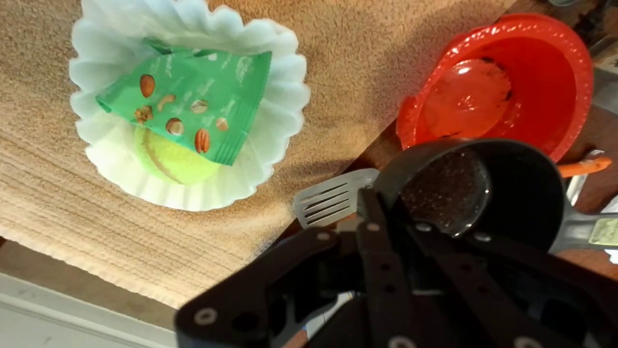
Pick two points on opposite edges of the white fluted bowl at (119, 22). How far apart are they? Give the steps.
Physical span ≈ 14.4 cm
Opposite edges: (71, 105), (305, 105)
Apparent span = 305 − 71 = 234 px
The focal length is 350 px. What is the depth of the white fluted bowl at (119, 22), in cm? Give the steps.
Distance from the camera = focal length × physical span / apparent span = 350 × 14.4 / 234 = 21.5 cm
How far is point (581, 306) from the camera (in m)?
0.095
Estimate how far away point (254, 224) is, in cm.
34.0
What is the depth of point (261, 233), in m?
0.349
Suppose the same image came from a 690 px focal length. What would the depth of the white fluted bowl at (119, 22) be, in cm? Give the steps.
Distance from the camera = focal length × physical span / apparent span = 690 × 14.4 / 234 = 42.5 cm
